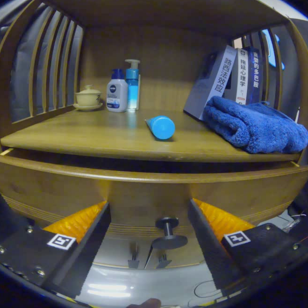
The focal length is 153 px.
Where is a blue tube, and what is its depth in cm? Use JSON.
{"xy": [161, 127], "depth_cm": 20.5}
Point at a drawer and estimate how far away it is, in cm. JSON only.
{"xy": [146, 189], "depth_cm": 13.7}
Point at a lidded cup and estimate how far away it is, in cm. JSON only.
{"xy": [88, 96], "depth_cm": 38.3}
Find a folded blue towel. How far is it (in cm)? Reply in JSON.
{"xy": [256, 128], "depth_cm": 16.5}
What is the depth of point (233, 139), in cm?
20.1
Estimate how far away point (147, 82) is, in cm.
46.8
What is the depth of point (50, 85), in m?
0.291
